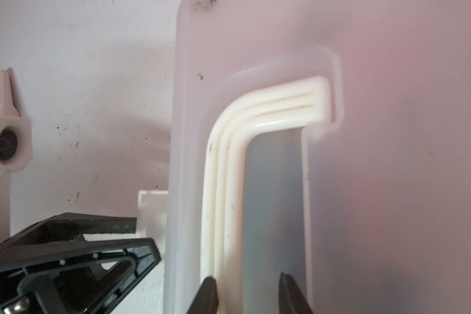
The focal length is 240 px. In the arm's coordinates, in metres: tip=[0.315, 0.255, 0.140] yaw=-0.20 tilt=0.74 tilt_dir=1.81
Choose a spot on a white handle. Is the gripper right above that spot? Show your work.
White handle: pixel (287, 99)
Going straight down, the gripper lands at: (242, 290)
Error right in the picture: about 0.020 m
Error up in the picture: about 0.067 m
Picture right, in the arm's axes = (cos(yaw), sin(yaw)) = (cos(-0.20), sin(-0.20)) = (0.980, -0.199)
Picture up, in the arm's axes = (-sin(yaw), cos(yaw)) = (0.199, 0.980)
Move = error right * picture right + error up * picture up = 0.020 * (0.980, -0.199) + 0.067 * (0.199, 0.980) = (0.033, 0.062) m
New position = tip + move = (0.315, 0.255) + (0.033, 0.062) = (0.348, 0.317) m
Distance to move = sqrt(0.033^2 + 0.062^2) = 0.070 m
Lined up (within 0.02 m)? 0.070 >= 0.02, so no
